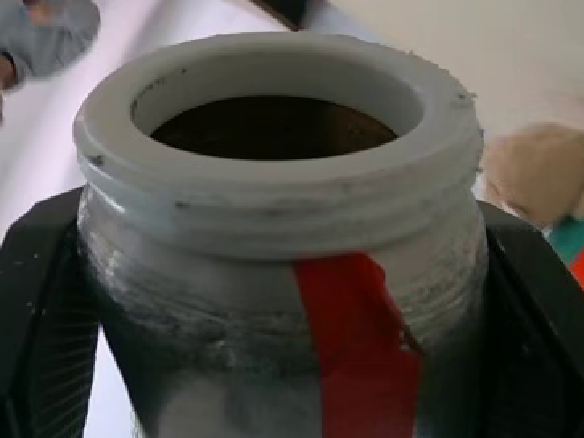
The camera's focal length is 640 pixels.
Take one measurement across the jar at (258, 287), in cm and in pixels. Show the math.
Real span ≈ 4.2 cm
Edge pixels: (94, 287), (481, 287)
Span in pixels = 481 - 94 = 387 px
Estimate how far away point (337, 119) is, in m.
0.079
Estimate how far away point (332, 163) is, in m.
0.059
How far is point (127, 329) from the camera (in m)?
0.069
